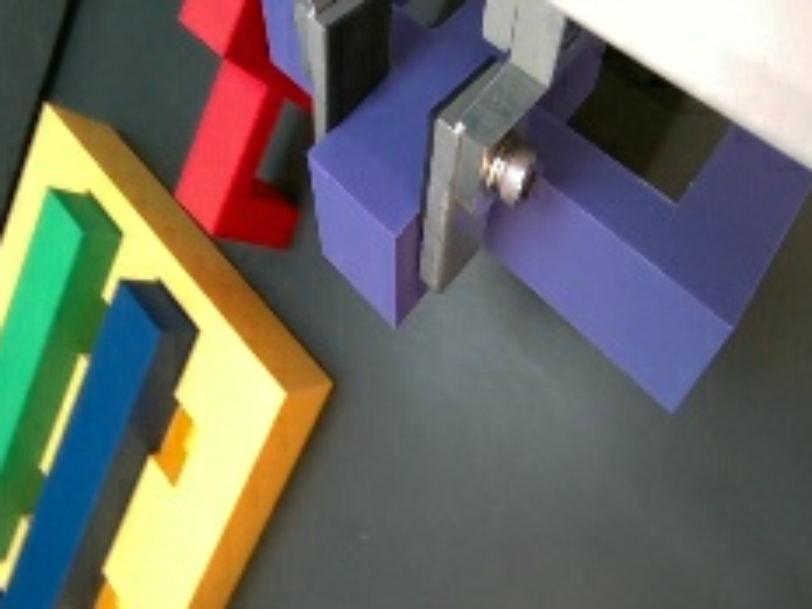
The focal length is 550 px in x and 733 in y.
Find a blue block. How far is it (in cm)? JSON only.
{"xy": [124, 411], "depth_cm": 28.9}
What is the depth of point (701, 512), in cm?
24.4
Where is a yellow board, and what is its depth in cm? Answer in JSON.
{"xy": [250, 397], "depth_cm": 28.5}
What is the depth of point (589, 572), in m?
0.265
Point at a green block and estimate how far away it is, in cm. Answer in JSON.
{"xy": [54, 313], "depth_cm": 31.4}
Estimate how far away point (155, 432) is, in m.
0.314
